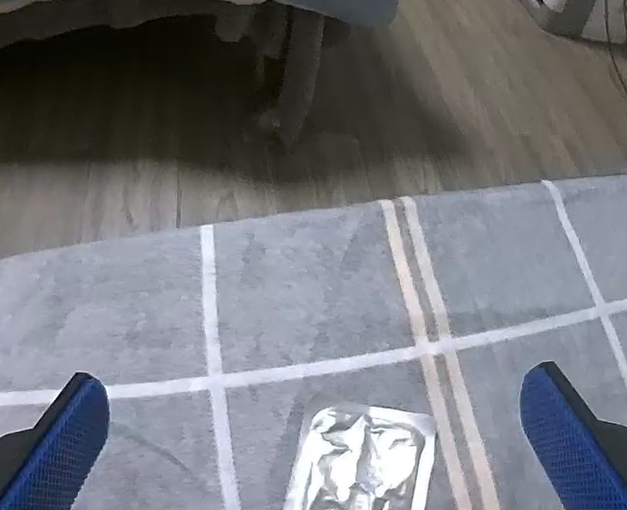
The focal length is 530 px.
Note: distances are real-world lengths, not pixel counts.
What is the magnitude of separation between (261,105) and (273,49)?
0.355 ft

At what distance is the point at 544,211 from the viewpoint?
35.5cm

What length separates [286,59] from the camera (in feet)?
2.082

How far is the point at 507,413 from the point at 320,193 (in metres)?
0.417

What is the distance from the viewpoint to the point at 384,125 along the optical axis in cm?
72.6

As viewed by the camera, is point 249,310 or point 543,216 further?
point 543,216

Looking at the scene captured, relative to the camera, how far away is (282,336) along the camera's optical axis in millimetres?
290

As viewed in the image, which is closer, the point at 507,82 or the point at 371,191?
the point at 371,191

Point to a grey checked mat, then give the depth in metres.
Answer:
(317, 298), 0.304 metres

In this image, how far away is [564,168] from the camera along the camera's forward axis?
719 mm

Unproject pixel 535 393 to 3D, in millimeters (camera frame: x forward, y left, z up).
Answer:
(108, -49, -31)

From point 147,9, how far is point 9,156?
0.916 feet

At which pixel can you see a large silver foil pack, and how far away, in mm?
(356,500), 237 mm

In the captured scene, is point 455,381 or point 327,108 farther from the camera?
point 327,108

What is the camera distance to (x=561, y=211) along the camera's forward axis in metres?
0.357

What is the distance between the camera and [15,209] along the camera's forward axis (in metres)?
0.587

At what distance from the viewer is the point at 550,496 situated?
24.9cm

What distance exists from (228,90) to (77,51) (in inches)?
11.08

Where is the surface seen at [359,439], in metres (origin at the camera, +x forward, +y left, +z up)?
(0.255, -0.023, -0.093)
